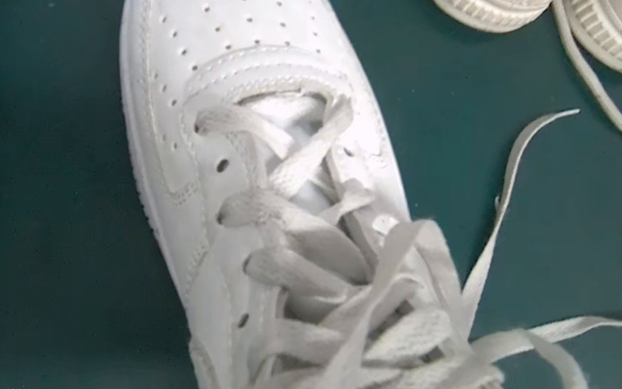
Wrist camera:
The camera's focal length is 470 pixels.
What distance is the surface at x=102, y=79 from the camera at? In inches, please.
It's about 7.1 in away.
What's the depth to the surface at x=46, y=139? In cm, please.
It's about 16.8 cm away.
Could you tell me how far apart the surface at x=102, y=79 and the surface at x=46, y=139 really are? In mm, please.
Estimated: 31 mm.
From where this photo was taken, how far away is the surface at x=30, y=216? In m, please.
Depth: 0.161 m.
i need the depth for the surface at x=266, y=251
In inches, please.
Looks like 4.4 in.
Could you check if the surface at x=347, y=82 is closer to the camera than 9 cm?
no
